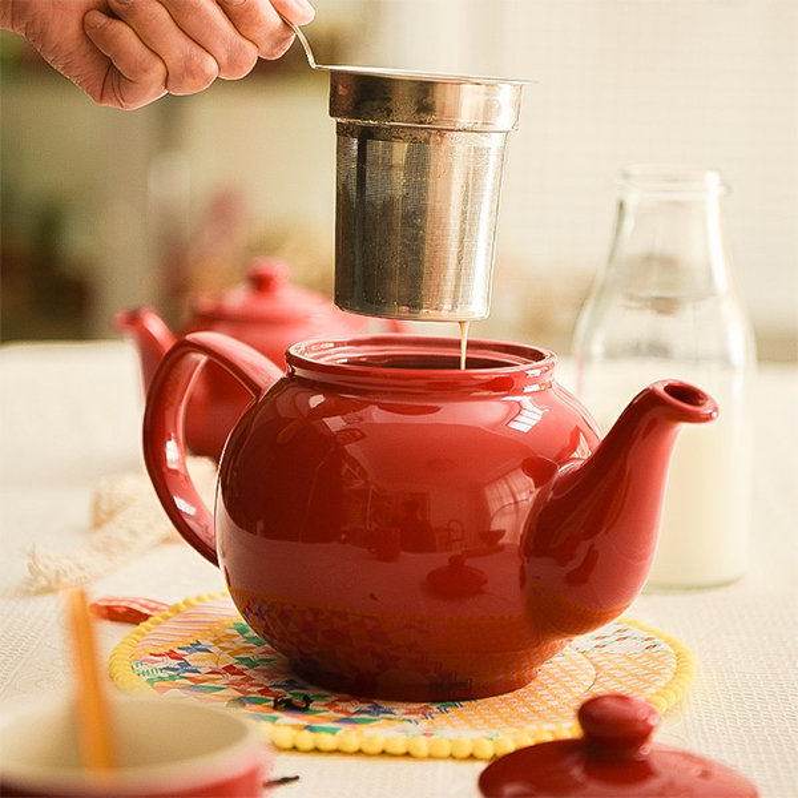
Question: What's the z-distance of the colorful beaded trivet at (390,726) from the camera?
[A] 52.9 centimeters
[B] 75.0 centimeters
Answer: [B]

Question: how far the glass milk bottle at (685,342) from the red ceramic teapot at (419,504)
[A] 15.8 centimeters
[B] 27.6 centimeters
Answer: [B]

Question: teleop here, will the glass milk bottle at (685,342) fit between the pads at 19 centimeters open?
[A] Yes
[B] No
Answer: [A]

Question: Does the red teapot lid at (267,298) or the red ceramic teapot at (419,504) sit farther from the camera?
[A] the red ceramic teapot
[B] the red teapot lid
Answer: [B]

